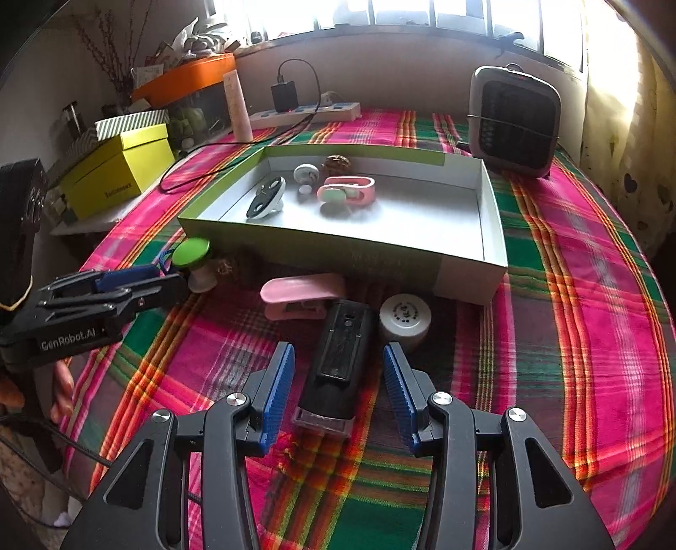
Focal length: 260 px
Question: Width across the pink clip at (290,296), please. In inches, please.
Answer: 1.0 inches.

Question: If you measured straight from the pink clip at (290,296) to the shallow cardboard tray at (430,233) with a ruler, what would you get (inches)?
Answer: 4.6 inches.

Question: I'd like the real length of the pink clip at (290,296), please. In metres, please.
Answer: 0.043 metres.

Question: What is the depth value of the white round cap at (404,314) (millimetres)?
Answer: 127 millimetres.

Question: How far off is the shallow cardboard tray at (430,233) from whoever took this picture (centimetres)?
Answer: 18.7 centimetres.

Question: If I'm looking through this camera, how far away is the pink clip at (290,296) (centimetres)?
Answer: 13.6 centimetres.

